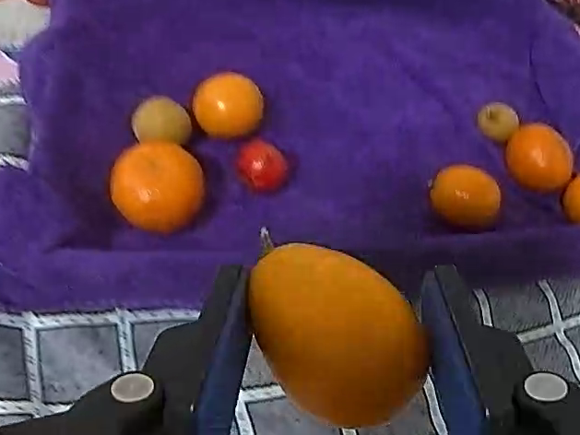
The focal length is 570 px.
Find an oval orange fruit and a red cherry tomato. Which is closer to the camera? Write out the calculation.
Oval orange fruit: at (153, 181), depth ≈ 23.0 cm
Red cherry tomato: at (261, 164), depth ≈ 26.3 cm
Comparison: 23.0 < 26.3
Closer to the camera: oval orange fruit
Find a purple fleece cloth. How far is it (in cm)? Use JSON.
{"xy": [373, 68], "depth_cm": 35.3}
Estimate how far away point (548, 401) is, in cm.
7.3
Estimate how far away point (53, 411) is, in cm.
18.5
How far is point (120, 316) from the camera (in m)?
0.22
